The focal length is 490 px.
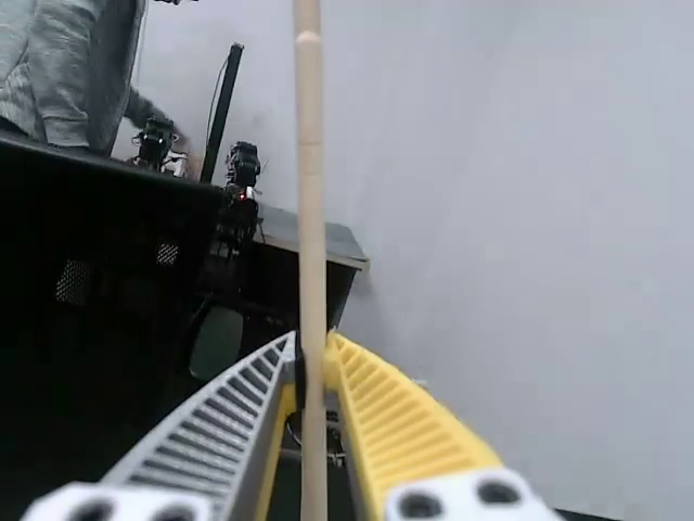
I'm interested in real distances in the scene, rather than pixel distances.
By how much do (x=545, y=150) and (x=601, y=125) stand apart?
0.475ft

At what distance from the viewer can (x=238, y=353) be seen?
32.22 inches

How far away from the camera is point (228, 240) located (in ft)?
4.317

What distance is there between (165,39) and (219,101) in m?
0.304

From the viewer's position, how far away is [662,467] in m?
0.748

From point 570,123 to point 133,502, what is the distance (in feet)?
3.982

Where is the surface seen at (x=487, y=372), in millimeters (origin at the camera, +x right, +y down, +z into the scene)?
(355, 277, 1156)

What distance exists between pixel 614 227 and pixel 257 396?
99.2cm

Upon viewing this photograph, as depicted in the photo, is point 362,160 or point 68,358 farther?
point 362,160

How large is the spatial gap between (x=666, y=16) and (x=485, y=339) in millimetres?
754

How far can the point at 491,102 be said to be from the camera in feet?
4.542

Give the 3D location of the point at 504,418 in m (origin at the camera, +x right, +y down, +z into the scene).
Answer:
(0.366, 0.355, 1.071)

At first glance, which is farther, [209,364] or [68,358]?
[209,364]

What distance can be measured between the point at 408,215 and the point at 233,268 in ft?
2.043

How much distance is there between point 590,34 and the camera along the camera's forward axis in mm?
1112

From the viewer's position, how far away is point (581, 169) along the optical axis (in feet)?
3.412

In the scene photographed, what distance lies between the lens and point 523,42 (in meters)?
1.319

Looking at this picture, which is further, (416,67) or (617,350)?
(416,67)

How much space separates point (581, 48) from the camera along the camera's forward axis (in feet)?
3.696

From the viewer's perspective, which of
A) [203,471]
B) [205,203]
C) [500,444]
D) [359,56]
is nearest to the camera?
[203,471]

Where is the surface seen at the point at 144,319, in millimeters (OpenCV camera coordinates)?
(-211, 72, 546)

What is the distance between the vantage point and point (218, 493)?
78 mm

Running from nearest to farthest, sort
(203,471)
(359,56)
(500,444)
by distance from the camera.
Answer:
(203,471), (500,444), (359,56)
